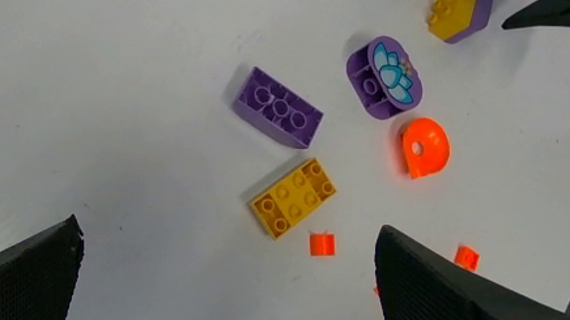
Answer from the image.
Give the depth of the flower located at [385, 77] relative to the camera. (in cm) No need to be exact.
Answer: roughly 40 cm
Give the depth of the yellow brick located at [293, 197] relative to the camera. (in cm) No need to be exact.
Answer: roughly 36 cm
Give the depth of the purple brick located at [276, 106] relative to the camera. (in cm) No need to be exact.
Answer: roughly 38 cm
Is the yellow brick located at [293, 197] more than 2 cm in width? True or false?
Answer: true
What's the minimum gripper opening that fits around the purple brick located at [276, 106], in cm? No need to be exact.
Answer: roughly 4 cm
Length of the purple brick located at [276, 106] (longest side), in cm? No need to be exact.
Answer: roughly 6 cm
